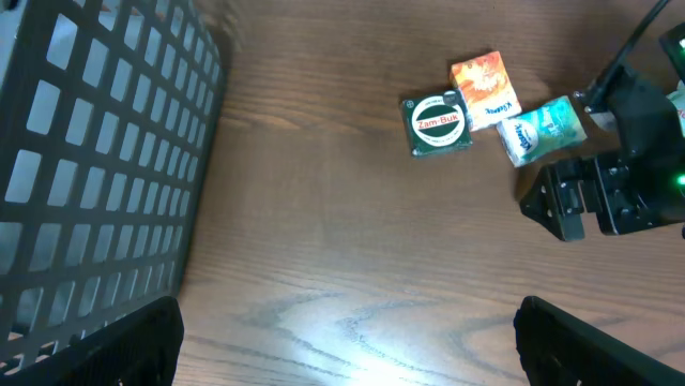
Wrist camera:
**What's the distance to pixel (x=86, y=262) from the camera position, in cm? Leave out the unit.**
21.7

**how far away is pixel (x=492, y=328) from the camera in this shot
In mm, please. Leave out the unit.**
366

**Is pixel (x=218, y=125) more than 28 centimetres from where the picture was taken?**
yes

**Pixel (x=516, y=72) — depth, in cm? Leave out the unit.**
39.7

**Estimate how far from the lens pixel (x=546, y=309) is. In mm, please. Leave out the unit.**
82

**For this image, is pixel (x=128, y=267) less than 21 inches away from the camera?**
yes

